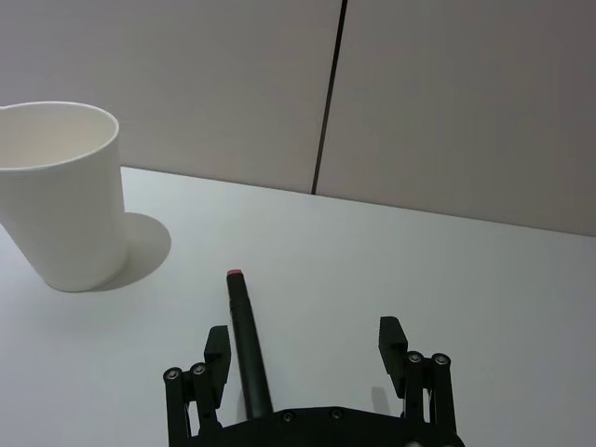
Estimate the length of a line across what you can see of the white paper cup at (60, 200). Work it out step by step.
True span ≈ 14.0 cm
Edges: (54, 102), (67, 290)
Span in the image = √((67 - 54)² + (290 - 102)²) = 188 px
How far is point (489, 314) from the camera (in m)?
0.306
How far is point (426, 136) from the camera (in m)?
0.346
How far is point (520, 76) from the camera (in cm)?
30.2
